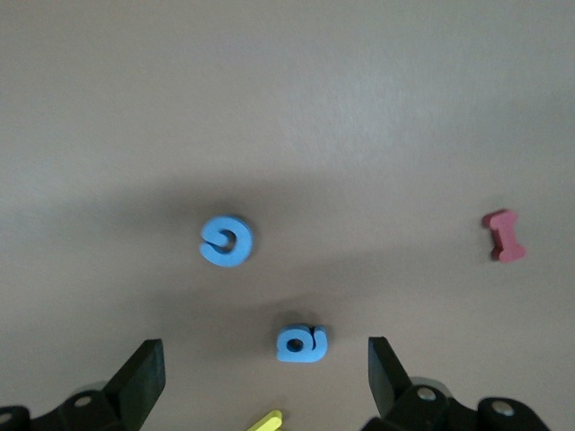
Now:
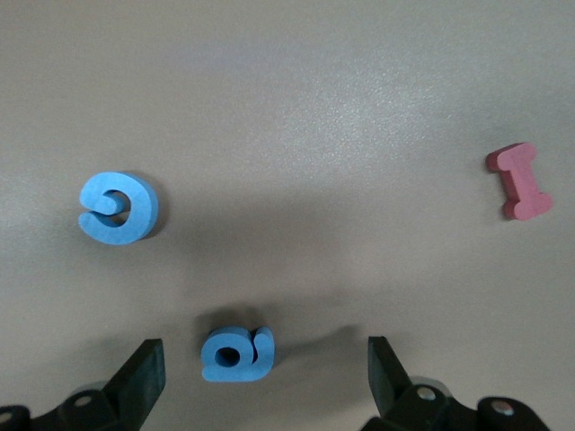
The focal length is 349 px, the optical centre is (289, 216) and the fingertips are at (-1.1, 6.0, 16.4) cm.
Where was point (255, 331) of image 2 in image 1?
[314, 328]
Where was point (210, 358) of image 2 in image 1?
[283, 346]
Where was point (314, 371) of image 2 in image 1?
[353, 357]
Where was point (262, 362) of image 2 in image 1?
[319, 349]
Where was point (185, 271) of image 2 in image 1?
[269, 285]
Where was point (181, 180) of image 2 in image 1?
[270, 225]
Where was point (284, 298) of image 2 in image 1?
[334, 307]
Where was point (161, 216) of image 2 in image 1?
[254, 247]
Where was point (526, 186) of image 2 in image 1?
[509, 240]
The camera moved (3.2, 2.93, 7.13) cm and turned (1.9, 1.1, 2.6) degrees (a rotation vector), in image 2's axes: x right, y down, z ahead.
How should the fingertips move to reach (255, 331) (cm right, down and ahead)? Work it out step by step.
In image 1: (314, 328)
Lens distortion: small
Corrected for the turn = (314, 328) rotated by (-1.9, -1.1, -2.6) degrees = (313, 340)
Shift in x = 313 - 255 = 58 px
Pixels from centre = 313 - 289 = 24 px
Depth = (focal length * move right - pixels from centre * move ahead) / shift = (349 * 3.2 - 24 * 7.13) / 58 = (1116.8 - 171.12) / 58 = 945.68 / 58 = 16.3 cm
Right of the camera = (x - centre x) * depth / focal length = (255 - 289) * 16.3 / 349 = -1.6 cm
Down from the camera = (y - centre y) * depth / focal length = (331 - 216) * 16.3 / 349 = 5.4 cm
Offset = (right, down, depth) - fingertips = (-1.6, 5.4, 16.3) - (-1.1, 6.0, 16.4) = (-0.5, -0.6, -0.1) cm
Between the fingers? yes
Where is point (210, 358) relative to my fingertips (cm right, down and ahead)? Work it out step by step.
In image 1: (283, 346)
Lens distortion: small
Corrected for the turn = (283, 346) rotated by (-1.9, -1.1, -2.6) degrees = (282, 360)
Shift in x = 282 - 210 = 72 px
Pixels from centre = 282 - 289 = -7 px
Depth = (focal length * move right - pixels from centre * move ahead) / shift = (349 * 3.2 - (-7) * 7.13) / 72 = (1116.8 - (-49.91)) / 72 = 1166.71 / 72 = 16.2 cm
Right of the camera = (x - centre x) * depth / focal length = (210 - 289) * 16.2 / 349 = -3.7 cm
Down from the camera = (y - centre y) * depth / focal length = (358 - 216) * 16.2 / 349 = 6.6 cm
Offset = (right, down, depth) - fingertips = (-3.7, 6.6, 16.2) - (-1.1, 6.0, 16.4) = (-2.6, 0.6, -0.2) cm
Between the fingers? maybe
